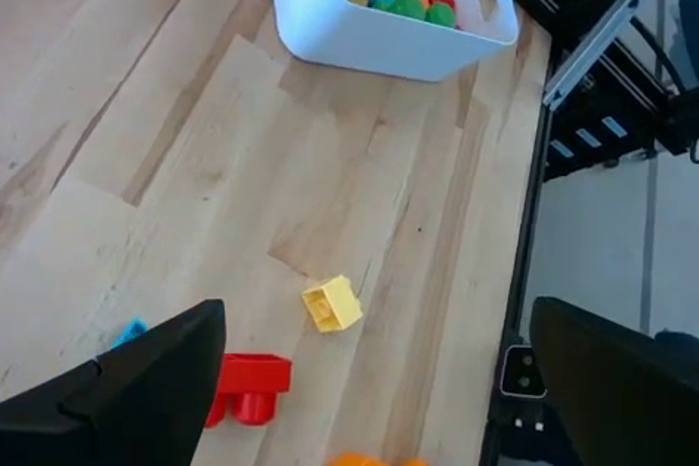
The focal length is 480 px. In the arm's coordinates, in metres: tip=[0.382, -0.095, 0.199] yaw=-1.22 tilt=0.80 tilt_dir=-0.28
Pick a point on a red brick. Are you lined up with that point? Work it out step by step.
Red brick: pixel (250, 385)
Going straight down, the gripper lands at: (173, 345)
Gap right in the picture ≈ 0.038 m
Gap up in the picture ≈ -0.022 m
Picture right, in the arm's axes = (cos(yaw), sin(yaw)) = (cos(-1.22), sin(-1.22)) = (0.344, -0.939)
Picture up, in the arm's axes = (-sin(yaw), cos(yaw)) = (0.939, 0.344)
Move = gap right * picture right + gap up * picture up = 0.038 * (0.344, -0.939) + (-0.022) * (0.939, 0.344) = (-0.008, -0.043) m
Target = tip + move = (0.382, -0.095) + (-0.008, -0.043) = (0.374, -0.138) m
Length of the move = sqrt((-0.008)^2 + (-0.043)^2) = 0.044 m
Lined up (within 0.02 m)? 0.044 >= 0.02, so no
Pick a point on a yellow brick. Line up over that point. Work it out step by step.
Yellow brick: pixel (331, 304)
Going straight down, the gripper lands at: (173, 345)
Gap right in the picture ≈ 0.091 m
Gap up in the picture ≈ 0.027 m
Picture right, in the arm's axes = (cos(yaw), sin(yaw)) = (cos(-1.22), sin(-1.22)) = (0.344, -0.939)
Picture up, in the arm's axes = (-sin(yaw), cos(yaw)) = (0.939, 0.344)
Move = gap right * picture right + gap up * picture up = 0.091 * (0.344, -0.939) + 0.027 * (0.939, 0.344) = (0.057, -0.076) m
Target = tip + move = (0.382, -0.095) + (0.057, -0.076) = (0.439, -0.171) m
Length of the move = sqrt(0.057^2 + (-0.076)^2) = 0.095 m
Lined up before moving (within 0.02 m)? 0.095 >= 0.02, so no
